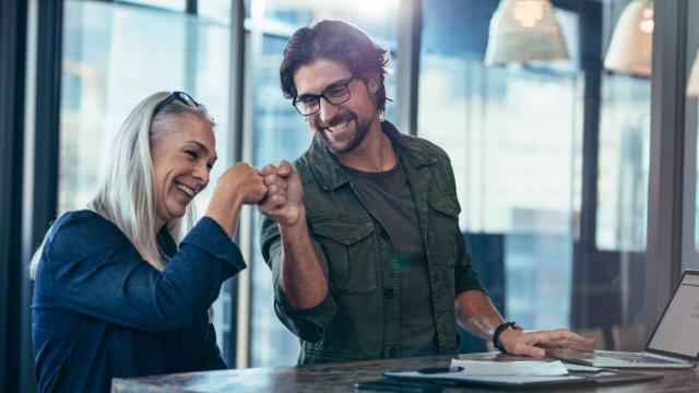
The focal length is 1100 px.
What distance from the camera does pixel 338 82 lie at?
8.48ft

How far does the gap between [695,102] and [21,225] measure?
3.84m

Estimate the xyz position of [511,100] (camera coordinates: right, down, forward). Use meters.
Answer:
(0.62, -0.37, 4.23)

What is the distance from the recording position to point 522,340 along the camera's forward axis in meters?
2.42

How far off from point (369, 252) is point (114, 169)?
0.65 m

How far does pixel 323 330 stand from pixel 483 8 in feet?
6.66

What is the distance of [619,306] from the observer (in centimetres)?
379

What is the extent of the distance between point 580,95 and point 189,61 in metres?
2.09

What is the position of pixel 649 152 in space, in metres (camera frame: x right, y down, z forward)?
(0.92, -0.14, 3.37)

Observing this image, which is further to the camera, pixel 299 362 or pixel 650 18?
pixel 650 18

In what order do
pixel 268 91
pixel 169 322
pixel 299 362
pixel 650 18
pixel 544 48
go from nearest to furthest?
pixel 169 322, pixel 299 362, pixel 650 18, pixel 544 48, pixel 268 91

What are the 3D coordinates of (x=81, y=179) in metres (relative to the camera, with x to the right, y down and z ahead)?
(-1.39, -0.09, 5.68)

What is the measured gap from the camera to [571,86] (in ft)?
13.2

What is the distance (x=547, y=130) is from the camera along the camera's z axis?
4.15 meters

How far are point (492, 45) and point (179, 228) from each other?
1.98 metres

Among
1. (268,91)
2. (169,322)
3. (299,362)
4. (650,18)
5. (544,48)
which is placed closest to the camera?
(169,322)

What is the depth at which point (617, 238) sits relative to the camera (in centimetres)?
380

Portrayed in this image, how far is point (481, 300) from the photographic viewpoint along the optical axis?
2730mm

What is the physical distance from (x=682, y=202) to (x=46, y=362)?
1976 millimetres

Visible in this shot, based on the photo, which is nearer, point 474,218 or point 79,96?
point 474,218

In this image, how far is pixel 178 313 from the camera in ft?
6.54

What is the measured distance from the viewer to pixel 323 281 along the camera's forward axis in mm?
2396

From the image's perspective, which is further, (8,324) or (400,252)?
(8,324)
